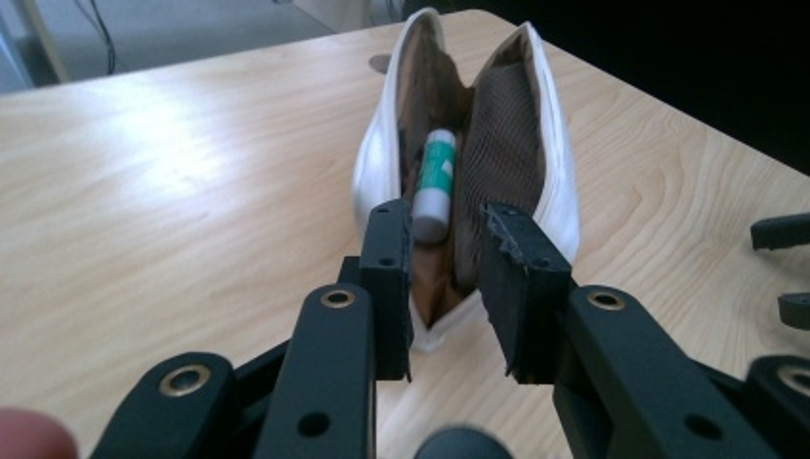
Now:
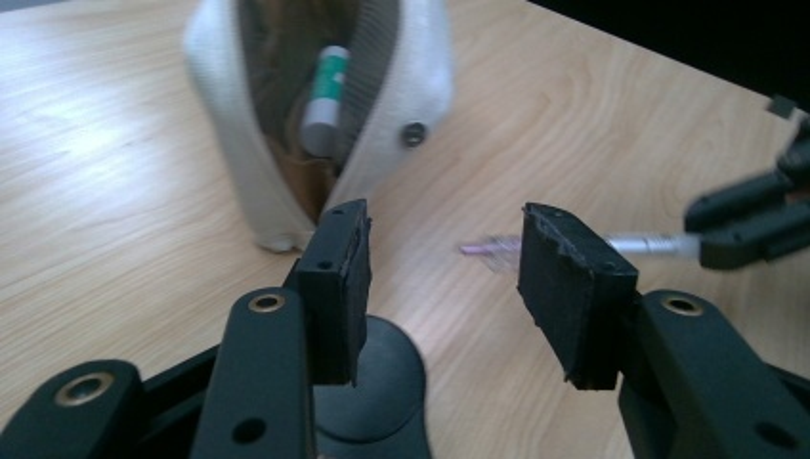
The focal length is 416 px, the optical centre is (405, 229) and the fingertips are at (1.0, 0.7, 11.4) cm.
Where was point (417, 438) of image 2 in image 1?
out of view
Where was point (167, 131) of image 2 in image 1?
[290, 198]
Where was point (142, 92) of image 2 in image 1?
[269, 156]
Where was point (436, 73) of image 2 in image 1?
[570, 221]
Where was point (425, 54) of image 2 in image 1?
[563, 205]
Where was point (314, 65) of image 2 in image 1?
[423, 152]
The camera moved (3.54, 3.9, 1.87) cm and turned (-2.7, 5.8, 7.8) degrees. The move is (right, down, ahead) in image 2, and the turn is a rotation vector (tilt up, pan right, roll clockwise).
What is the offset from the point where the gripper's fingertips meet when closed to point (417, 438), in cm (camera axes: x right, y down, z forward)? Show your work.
Match in image 1: out of view, so can't triangulate
Depth by eye ≈ 13.9 cm
Right of the camera = (x - centre x) × depth / focal length = (417 - 405) × 13.9 / 416 = 0.4 cm
Down from the camera = (y - centre y) × depth / focal length = (438 - 229) × 13.9 / 416 = 7.0 cm
Offset = (right, down, depth) - fingertips = (0.4, 7.0, 13.9) - (1.0, 0.7, 11.4) = (-0.6, 6.3, 2.5) cm
Is that point where the fingertips would close? no
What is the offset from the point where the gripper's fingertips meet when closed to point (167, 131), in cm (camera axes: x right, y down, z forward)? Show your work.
Match in image 1: (290, 198)
Lens distortion: small
Without the rotation = (290, 198) rotated by (2.7, -5.8, -7.8) degrees = (238, 196)
Parallax in x = 238 - 167 = 71 px
Pixels from centre = 238 - 405 = -167 px
Depth = (focal length × move right - pixels from centre × move ahead) / parallax = (416 × 3.54 - (-167) × 1.87) / 71 = (1472.64 - (-312.29)) / 71 = 1784.93 / 71 = 25.1 cm
Right of the camera ≈ -14.5 cm
Down from the camera ≈ -6.0 cm
Offset = (right, down, depth) - fingertips = (-14.5, -6.0, 25.1) - (1.0, 0.7, 11.4) = (-15.5, -6.7, 13.7) cm
Is that point where the fingertips would close? no
